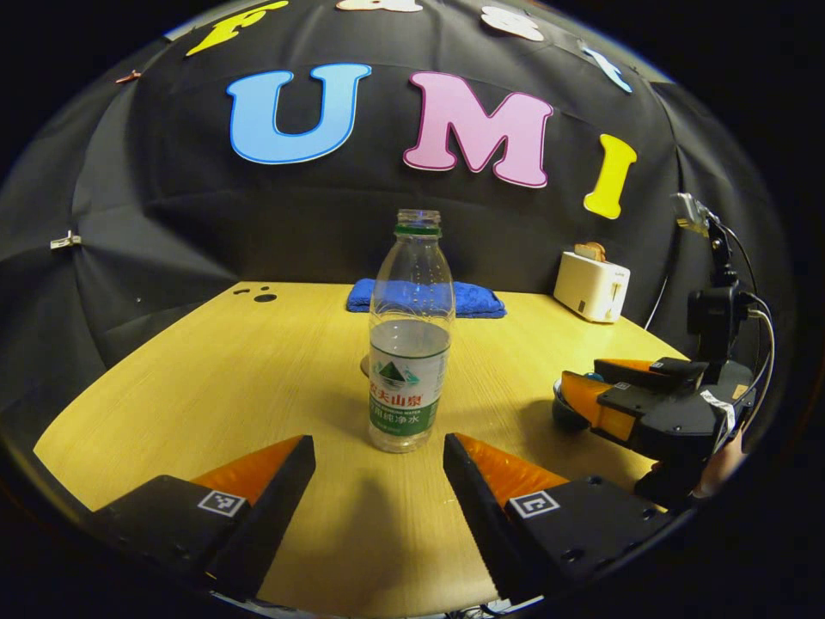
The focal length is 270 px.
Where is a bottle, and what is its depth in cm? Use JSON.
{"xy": [413, 284], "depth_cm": 17.3}
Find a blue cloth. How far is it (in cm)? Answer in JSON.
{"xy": [479, 303], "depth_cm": 54.3}
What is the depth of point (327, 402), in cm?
30.0
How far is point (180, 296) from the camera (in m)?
0.58
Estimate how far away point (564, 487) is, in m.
0.07
